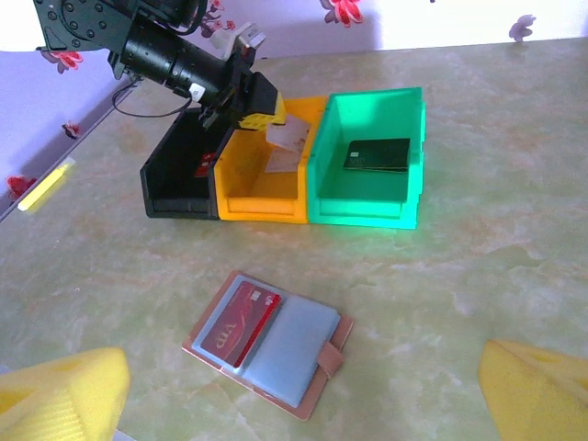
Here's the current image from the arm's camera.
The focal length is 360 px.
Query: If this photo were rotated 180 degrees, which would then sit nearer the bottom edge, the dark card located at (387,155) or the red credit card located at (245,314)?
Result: The dark card
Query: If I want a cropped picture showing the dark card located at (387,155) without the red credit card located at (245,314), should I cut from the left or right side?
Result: Left
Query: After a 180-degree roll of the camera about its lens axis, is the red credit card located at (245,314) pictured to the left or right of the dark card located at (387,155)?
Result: Right
